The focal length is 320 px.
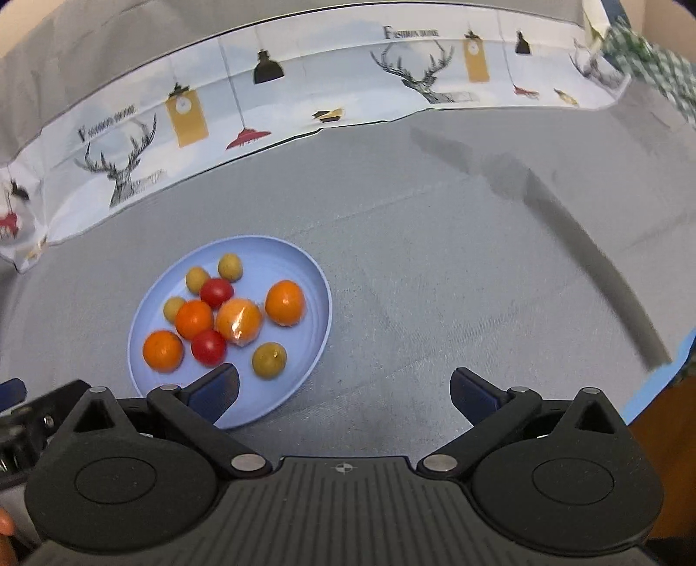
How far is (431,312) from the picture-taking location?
28.1 cm

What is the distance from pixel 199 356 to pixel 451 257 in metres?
0.256

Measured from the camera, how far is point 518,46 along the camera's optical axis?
550 mm

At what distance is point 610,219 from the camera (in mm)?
327

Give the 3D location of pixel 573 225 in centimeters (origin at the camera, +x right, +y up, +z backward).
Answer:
(25.5, 7.4, -29.1)

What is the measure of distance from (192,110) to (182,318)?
452mm

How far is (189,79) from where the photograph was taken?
45.7 cm

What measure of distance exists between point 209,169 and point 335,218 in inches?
9.95

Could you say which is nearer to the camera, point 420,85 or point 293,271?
point 293,271

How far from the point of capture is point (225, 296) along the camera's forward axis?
0.293 m

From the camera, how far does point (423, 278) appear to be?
11.98 inches

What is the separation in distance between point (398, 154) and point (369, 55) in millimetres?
285

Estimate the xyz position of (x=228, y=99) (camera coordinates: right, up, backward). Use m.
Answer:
(-0.215, 0.360, -0.508)

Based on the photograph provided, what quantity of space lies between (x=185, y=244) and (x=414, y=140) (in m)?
0.346

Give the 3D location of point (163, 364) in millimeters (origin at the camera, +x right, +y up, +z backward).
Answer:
(-158, -64, -251)

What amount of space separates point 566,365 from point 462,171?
0.922 feet

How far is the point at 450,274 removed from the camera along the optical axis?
303 mm

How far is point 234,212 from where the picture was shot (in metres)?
0.394

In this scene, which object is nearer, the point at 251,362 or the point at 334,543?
the point at 334,543

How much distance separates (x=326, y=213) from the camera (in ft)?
1.226

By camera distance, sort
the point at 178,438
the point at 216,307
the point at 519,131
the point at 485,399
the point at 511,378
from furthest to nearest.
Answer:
1. the point at 519,131
2. the point at 216,307
3. the point at 511,378
4. the point at 485,399
5. the point at 178,438

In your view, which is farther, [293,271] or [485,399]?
[293,271]

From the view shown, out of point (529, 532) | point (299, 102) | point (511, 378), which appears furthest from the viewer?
point (299, 102)
